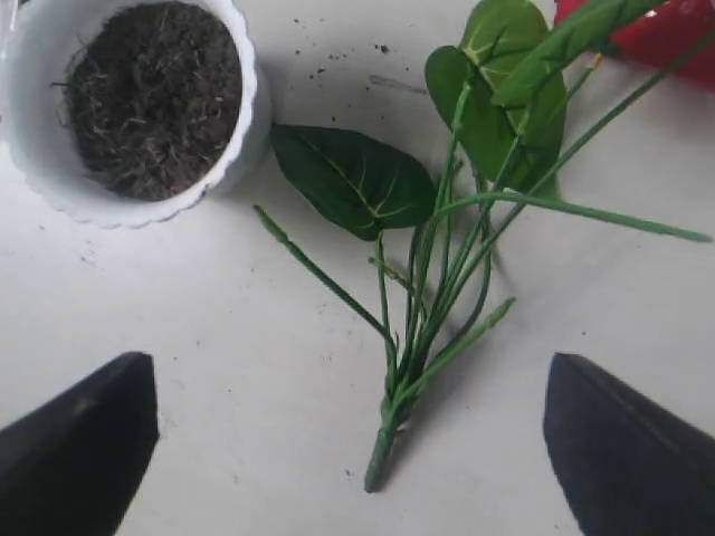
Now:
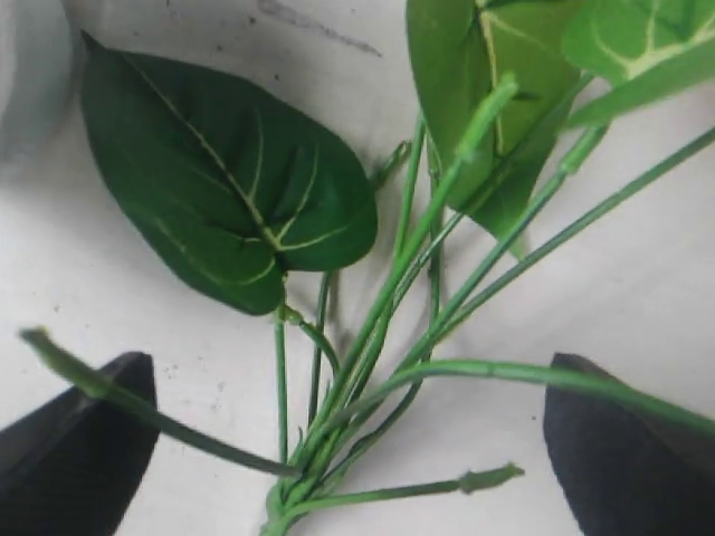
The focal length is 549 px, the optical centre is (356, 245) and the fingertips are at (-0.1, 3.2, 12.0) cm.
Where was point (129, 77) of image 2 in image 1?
[293, 136]
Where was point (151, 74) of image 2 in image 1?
[304, 134]
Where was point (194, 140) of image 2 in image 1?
[328, 163]
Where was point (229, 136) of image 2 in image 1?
[346, 161]
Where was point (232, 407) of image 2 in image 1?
[361, 333]
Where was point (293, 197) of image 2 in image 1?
[384, 189]
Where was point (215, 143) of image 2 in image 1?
[339, 164]
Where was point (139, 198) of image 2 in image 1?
[302, 182]
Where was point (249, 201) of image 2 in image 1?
[359, 192]
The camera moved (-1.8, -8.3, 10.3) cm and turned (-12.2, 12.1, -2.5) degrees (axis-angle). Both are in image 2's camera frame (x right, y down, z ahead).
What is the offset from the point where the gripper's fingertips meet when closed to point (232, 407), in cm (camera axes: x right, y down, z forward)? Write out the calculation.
Match in image 1: (361, 333)
Lens distortion: small
Without the rotation = (361, 333) rotated by (12.2, -12.1, 2.5) degrees = (242, 213)
Shift in y = 213 − 407 = -194 px
Pixels from centre = 213 − 245 = -32 px
Depth = (focal length × move down − pixels from centre × move ahead) ÷ shift = (549 × (-8.3) − (-32) × 10.3) ÷ (-194) = (-4556.7 − (-329.6)) ÷ (-194) = -4227.1 ÷ (-194) = 21.8 cm
Right of the camera = (x − centre x) × depth ÷ focal length = (232 − 356) × 21.8 ÷ 549 = -4.9 cm
Down from the camera = (y − centre y) × depth ÷ focal length = (407 − 245) × 21.8 ÷ 549 = 6.4 cm
Offset = (right, down, depth) − fingertips = (-4.9, 6.4, 21.8) − (-0.1, 3.2, 12.0) = (-4.8, 3.2, 9.8) cm
Between the fingers? no
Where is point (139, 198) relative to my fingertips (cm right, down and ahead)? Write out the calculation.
Match in image 1: (302, 182)
Lens distortion: small
Without the rotation = (302, 182) rotated by (12.2, -12.1, 2.5) degrees = (180, 47)
Shift in y = 47 − 198 = -151 px
Pixels from centre = 47 − 245 = -198 px
Depth = (focal length × move down − pixels from centre × move ahead) ÷ shift = (549 × (-8.3) − (-198) × 10.3) ÷ (-151) = (-4556.7 − (-2039.4)) ÷ (-151) = -2517.3 ÷ (-151) = 16.7 cm
Right of the camera = (x − centre x) × depth ÷ focal length = (139 − 356) × 16.7 ÷ 549 = -6.6 cm
Down from the camera = (y − centre y) × depth ÷ focal length = (198 − 245) × 16.7 ÷ 549 = -1.4 cm
Offset = (right, down, depth) − fingertips = (-6.6, -1.4, 16.7) − (-0.1, 3.2, 12.0) = (-6.5, -4.6, 4.7) cm
Between the fingers? no
